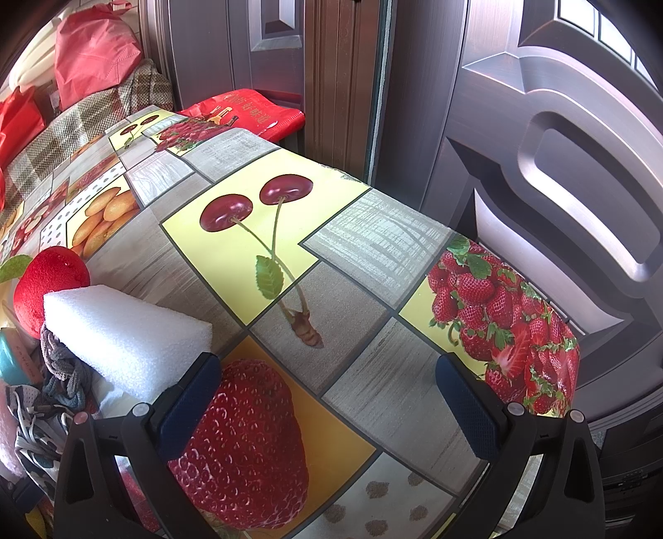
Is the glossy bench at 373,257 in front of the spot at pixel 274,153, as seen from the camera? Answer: Yes
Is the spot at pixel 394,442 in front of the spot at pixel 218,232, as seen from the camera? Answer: Yes
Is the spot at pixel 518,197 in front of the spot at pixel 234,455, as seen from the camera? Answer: No
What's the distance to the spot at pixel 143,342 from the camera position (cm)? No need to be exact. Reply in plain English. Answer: 7 centimetres.
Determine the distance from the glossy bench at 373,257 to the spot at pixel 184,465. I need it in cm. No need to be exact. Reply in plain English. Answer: My estimate is 14 centimetres.
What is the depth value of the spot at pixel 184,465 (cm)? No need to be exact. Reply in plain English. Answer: Roughly 8 centimetres.
